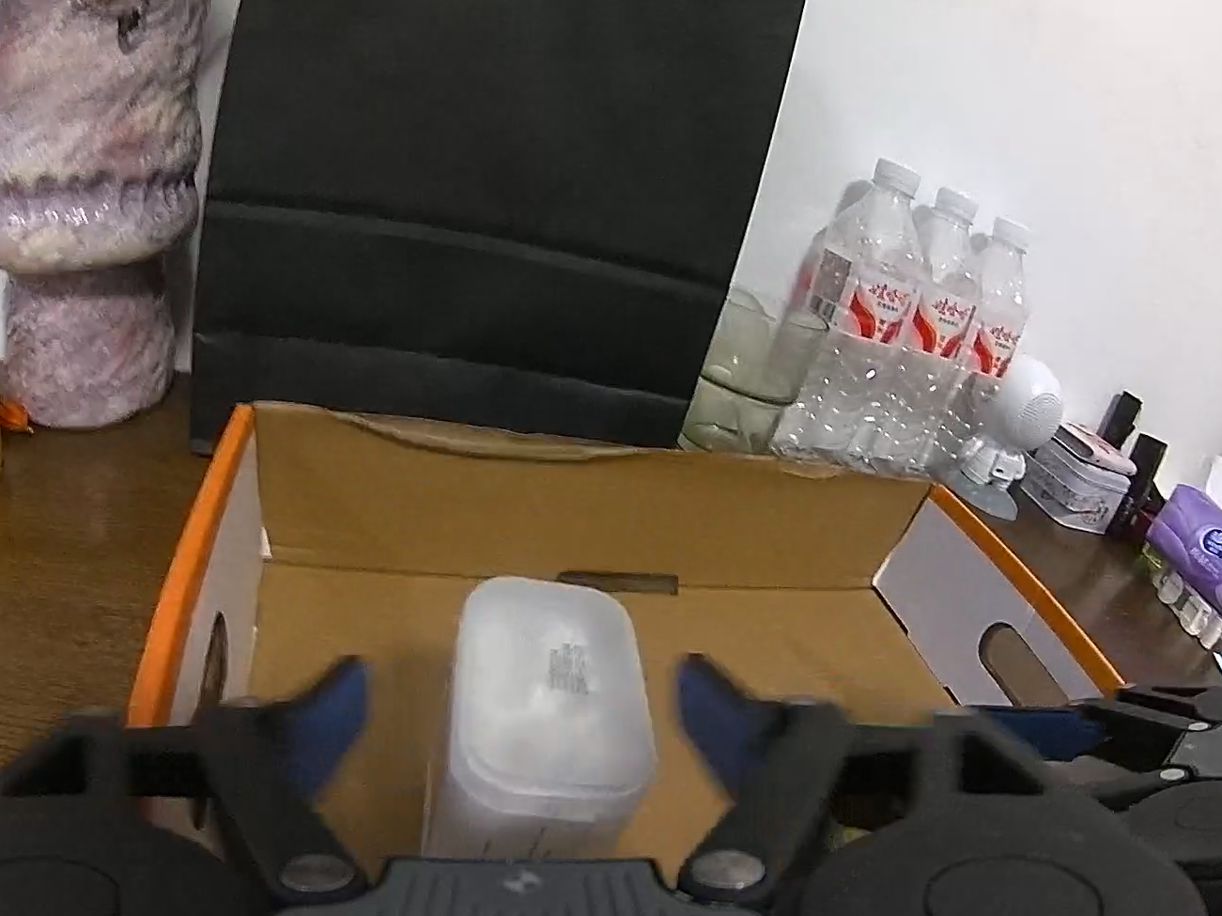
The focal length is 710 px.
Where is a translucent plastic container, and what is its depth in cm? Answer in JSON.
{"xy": [545, 711], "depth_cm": 14.2}
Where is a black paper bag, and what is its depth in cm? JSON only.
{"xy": [500, 147], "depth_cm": 29.1}
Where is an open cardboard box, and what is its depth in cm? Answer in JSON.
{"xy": [583, 505], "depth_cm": 29.5}
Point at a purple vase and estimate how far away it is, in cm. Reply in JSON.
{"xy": [85, 196], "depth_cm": 26.2}
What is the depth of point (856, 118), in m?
0.399
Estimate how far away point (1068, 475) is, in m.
0.523
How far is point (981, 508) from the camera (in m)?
0.509
